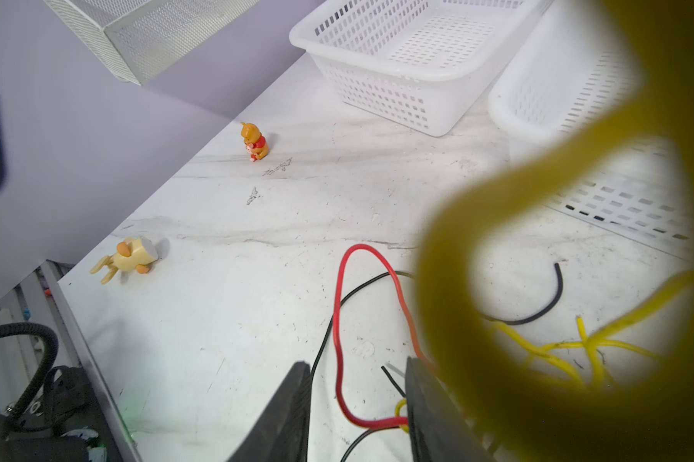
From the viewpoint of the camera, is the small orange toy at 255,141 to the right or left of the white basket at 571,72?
left
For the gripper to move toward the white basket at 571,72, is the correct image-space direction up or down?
up
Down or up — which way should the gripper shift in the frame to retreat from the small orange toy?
down
